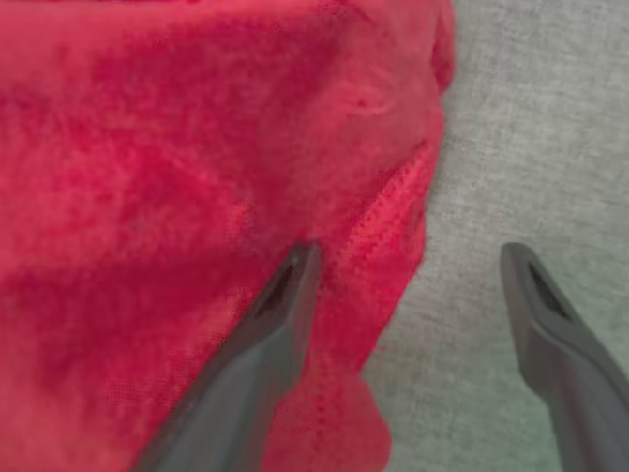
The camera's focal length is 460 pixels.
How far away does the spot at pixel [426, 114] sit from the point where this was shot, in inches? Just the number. 4.1
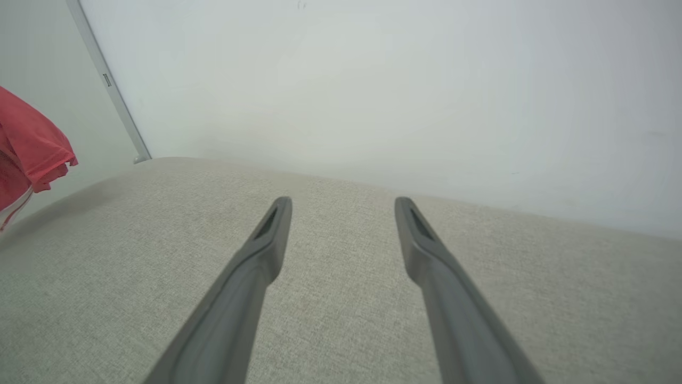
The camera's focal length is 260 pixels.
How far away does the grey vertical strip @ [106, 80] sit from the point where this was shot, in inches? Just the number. 29.9
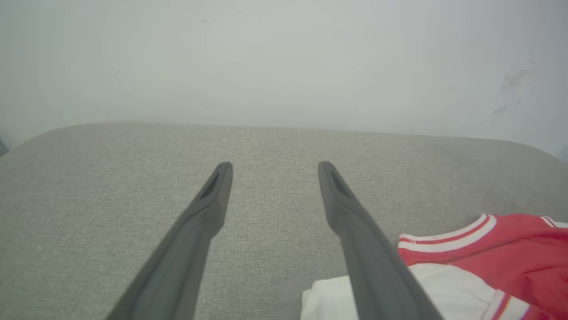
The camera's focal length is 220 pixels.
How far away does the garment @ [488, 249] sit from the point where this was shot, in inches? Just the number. 8.2
